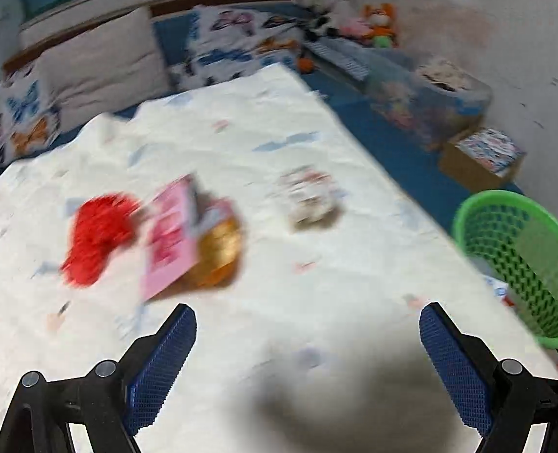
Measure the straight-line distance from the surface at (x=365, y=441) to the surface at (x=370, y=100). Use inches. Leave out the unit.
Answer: 46
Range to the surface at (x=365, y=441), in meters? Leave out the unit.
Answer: 0.17
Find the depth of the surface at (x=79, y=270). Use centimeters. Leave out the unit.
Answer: 25
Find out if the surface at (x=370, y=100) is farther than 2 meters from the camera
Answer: nope
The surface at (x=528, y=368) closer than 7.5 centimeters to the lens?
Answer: nope
